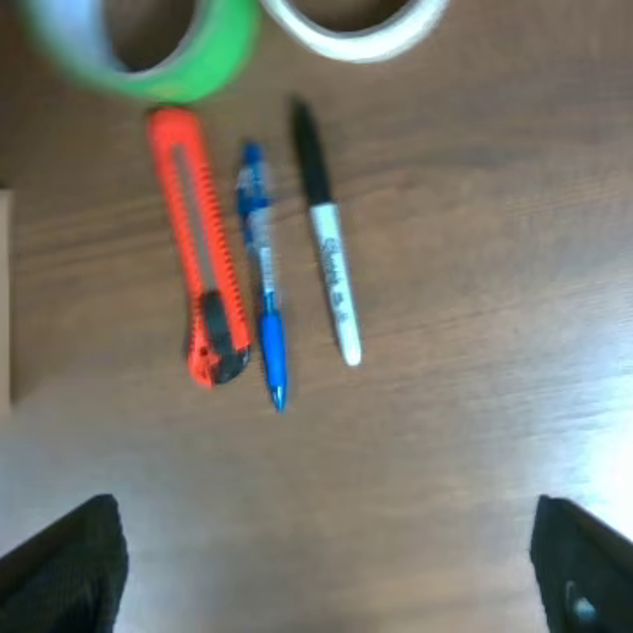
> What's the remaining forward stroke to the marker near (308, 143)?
22.7 cm
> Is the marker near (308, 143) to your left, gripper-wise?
yes
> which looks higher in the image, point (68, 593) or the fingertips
the fingertips
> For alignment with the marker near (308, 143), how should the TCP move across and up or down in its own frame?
left: 1.4 cm / up: 3.0 cm
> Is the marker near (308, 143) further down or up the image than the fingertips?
up
